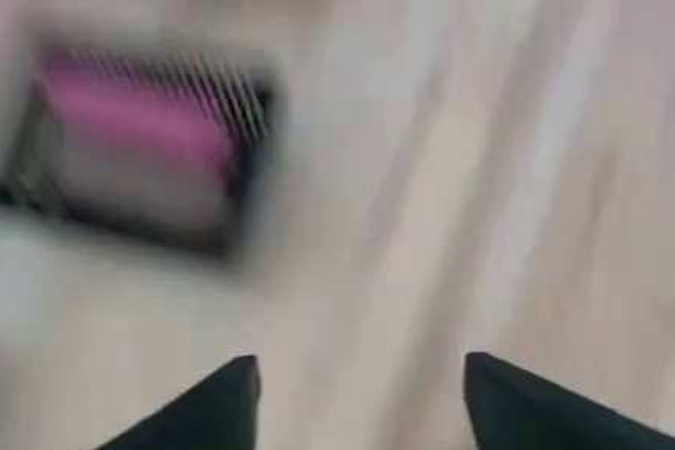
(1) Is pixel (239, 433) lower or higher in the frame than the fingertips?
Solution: Lower
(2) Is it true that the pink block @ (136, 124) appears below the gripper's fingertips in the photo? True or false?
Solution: False
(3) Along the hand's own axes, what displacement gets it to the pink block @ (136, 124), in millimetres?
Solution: 118mm left, 43mm up and 211mm forward
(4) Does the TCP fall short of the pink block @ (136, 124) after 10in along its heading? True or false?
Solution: False
